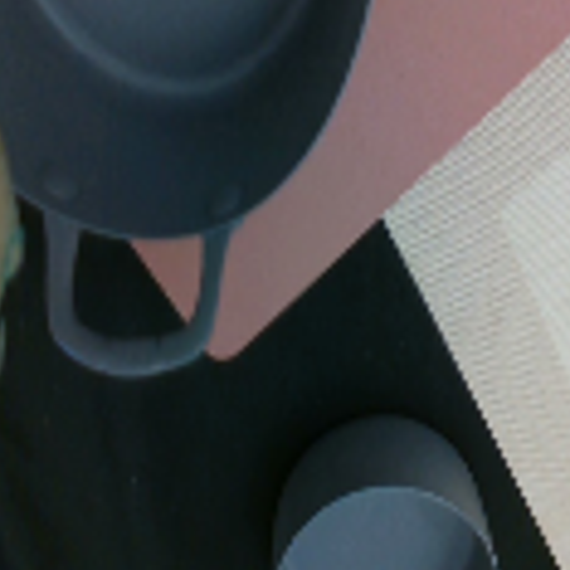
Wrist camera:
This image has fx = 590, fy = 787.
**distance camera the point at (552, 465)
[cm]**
32.0

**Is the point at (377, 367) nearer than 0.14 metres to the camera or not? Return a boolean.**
false

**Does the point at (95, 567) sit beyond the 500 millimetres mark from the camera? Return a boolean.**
false

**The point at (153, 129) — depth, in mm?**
208

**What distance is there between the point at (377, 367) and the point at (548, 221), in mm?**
92

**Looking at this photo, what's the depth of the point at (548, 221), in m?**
0.267

